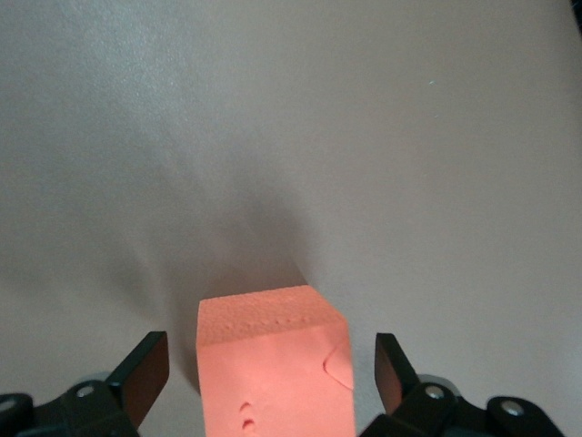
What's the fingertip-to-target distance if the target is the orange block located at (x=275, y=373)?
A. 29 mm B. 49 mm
A

